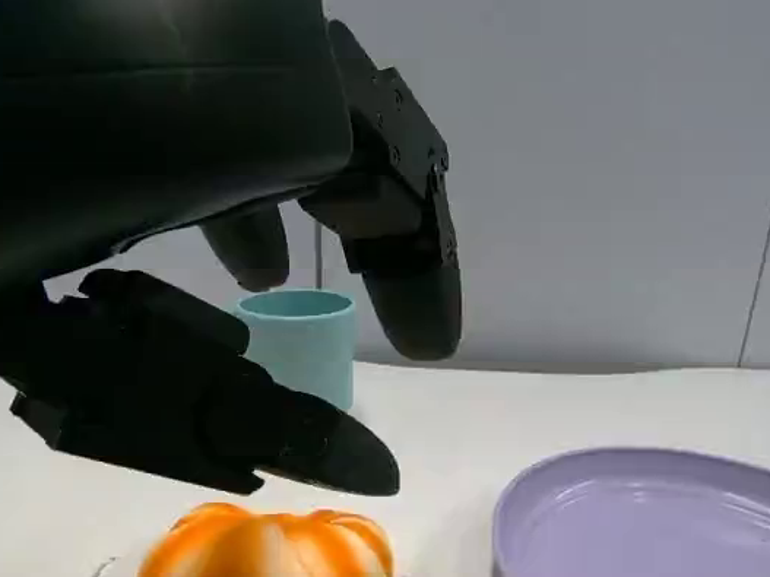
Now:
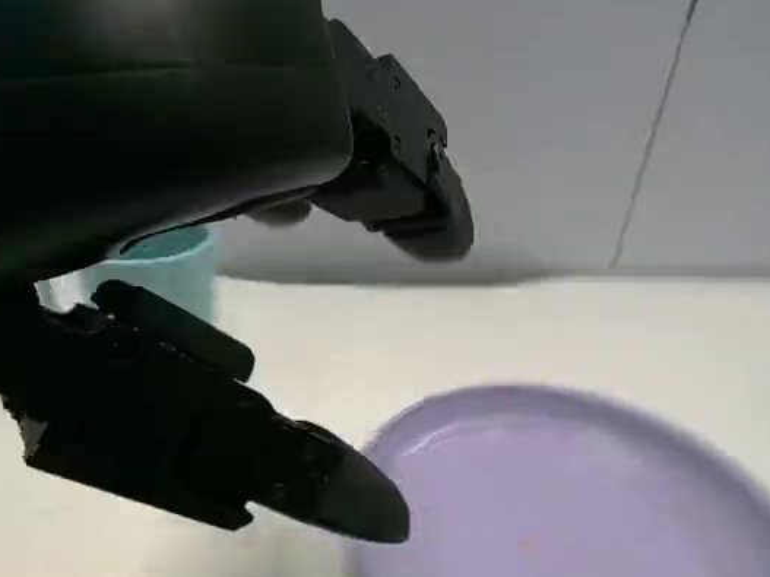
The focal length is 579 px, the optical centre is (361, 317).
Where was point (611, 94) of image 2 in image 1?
[727, 183]
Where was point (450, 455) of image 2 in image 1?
[591, 513]
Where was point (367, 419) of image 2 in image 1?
[501, 482]
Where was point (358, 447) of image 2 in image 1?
[495, 506]
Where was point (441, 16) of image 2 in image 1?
[556, 124]
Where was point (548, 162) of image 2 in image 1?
[667, 250]
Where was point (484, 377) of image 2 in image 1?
[618, 451]
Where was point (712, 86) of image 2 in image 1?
out of view
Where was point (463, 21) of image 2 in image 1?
[577, 126]
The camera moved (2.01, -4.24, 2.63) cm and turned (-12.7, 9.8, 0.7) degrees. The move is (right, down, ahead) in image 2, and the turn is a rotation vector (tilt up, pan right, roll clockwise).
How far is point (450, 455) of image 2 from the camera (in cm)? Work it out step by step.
Match in image 1: (591, 513)
Lens distortion: small
Without the rotation = (591, 513) rotated by (12.7, -9.8, -0.7) degrees = (476, 370)
Parallax in y = 370 − 455 = -85 px
Pixels from centre = 370 − 317 = 53 px
Depth = (focal length × move down − pixels from centre × move ahead) / parallax = (579 × (-4.24) − 53 × 2.63) / (-85) = (-2454.96 − 139.39) / (-85) = -2594.35 / (-85) = 30.5 cm
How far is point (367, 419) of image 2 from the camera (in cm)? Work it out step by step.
Match in image 1: (501, 482)
Lens distortion: small
Without the rotation = (501, 482) rotated by (12.7, -9.8, -0.7) degrees = (397, 346)
Parallax in y = 346 − 419 = -73 px
Pixels from centre = 346 − 317 = 29 px
Depth = (focal length × move down − pixels from centre × move ahead) / parallax = (579 × (-4.24) − 29 × 2.63) / (-73) = (-2454.96 − 76.27) / (-73) = -2531.23 / (-73) = 34.7 cm
